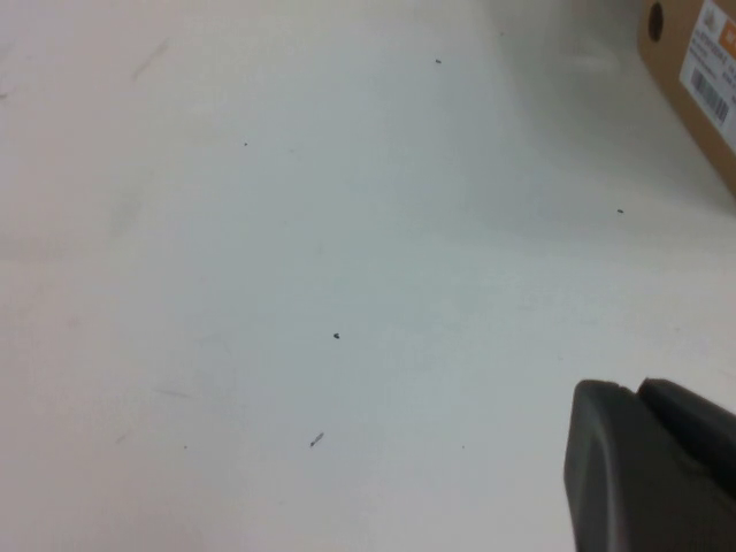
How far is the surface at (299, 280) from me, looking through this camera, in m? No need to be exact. 0.31 m
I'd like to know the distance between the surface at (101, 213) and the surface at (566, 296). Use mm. 222 mm
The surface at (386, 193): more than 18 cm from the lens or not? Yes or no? yes
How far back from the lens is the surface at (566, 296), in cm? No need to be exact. 31 cm
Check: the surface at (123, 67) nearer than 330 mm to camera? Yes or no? no
